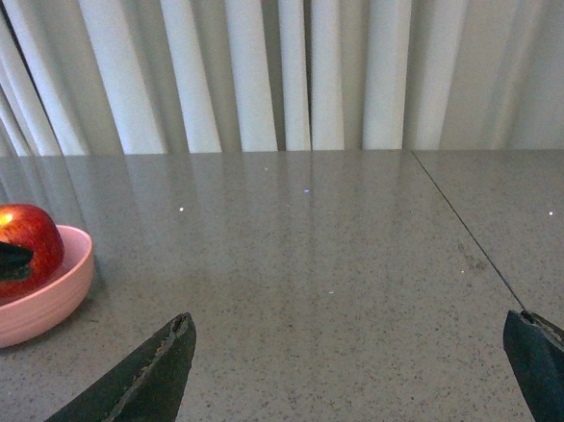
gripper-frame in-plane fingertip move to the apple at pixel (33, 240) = 23.0cm to the left and 8.7cm down
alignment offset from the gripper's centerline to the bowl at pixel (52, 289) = 19.6cm to the left and 10.5cm down
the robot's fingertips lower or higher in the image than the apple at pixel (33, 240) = lower
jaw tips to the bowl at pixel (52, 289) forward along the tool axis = 14.5cm
